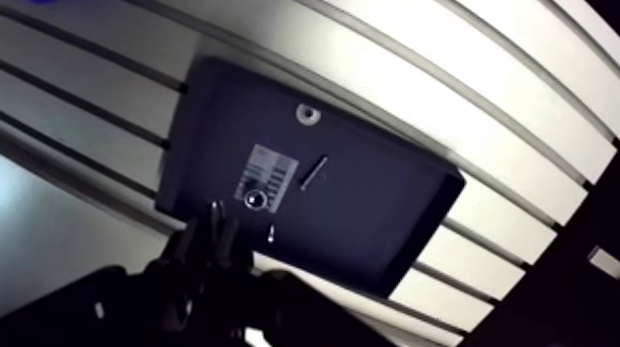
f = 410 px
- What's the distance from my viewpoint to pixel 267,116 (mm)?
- 299 mm
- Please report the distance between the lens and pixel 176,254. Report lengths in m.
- 0.140 m
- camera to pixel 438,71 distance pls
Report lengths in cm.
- 29.3 cm
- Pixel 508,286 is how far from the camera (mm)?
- 364 mm
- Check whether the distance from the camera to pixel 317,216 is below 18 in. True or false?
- true
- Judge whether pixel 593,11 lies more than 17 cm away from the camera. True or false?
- true
